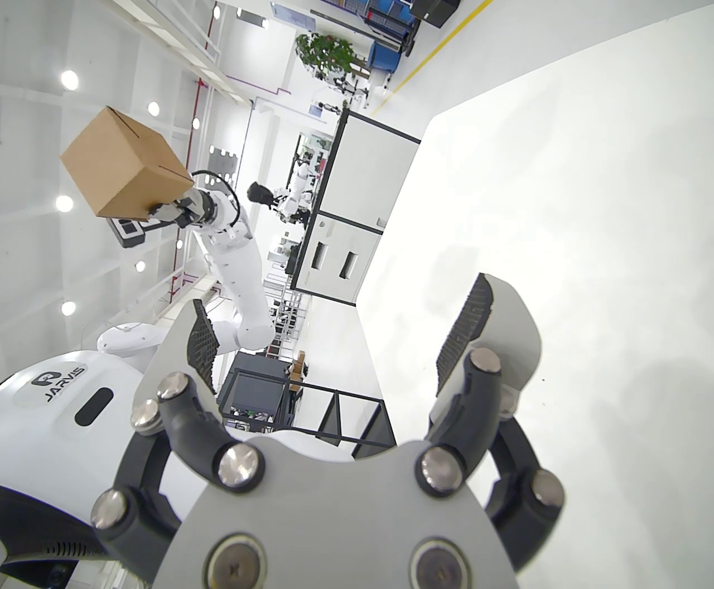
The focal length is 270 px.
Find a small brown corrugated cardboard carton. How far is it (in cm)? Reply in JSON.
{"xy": [122, 166], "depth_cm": 26.3}
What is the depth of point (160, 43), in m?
4.243
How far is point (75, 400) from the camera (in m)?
0.351
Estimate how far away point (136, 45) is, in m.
3.923
